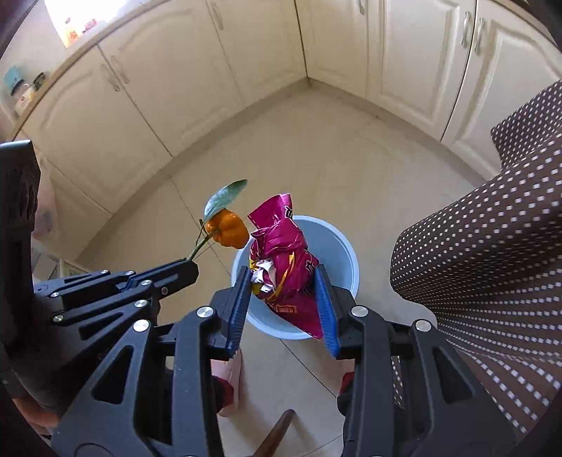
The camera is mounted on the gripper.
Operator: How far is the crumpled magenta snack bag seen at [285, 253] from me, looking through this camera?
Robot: 11.0 centimetres
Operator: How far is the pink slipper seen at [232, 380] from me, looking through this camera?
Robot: 46.8 centimetres
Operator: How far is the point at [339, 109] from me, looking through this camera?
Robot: 97.0 centimetres
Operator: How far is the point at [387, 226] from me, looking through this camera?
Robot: 65.0 centimetres
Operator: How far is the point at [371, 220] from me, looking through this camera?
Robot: 67.0 centimetres
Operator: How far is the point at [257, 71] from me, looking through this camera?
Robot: 85.6 centimetres
